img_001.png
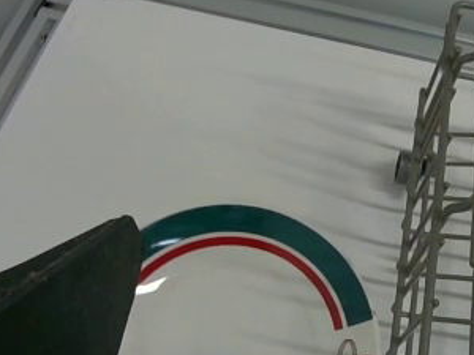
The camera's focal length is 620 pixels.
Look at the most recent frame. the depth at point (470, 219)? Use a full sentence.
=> Seen from the camera, point (470, 219) lies at a depth of 0.455m.
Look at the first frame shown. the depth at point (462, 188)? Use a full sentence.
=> From the lens, point (462, 188) is about 0.460m away.
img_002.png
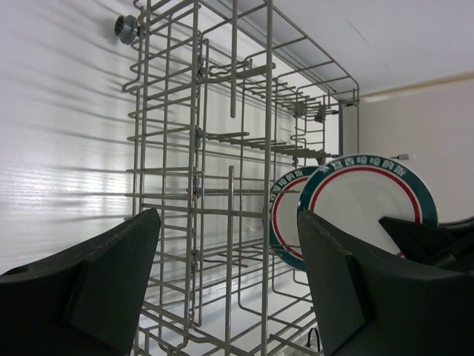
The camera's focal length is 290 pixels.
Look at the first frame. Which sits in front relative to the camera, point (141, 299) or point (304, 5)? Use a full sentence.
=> Between point (304, 5) and point (141, 299), the nearer to the camera turns out to be point (141, 299).
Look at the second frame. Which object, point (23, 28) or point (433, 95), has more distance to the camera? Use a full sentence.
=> Out of point (23, 28) and point (433, 95), the one further from the camera is point (433, 95).
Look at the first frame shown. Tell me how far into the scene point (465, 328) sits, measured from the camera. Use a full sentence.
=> The depth of point (465, 328) is 0.417m.
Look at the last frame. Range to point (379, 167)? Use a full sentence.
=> Point (379, 167) sits 0.424m from the camera.
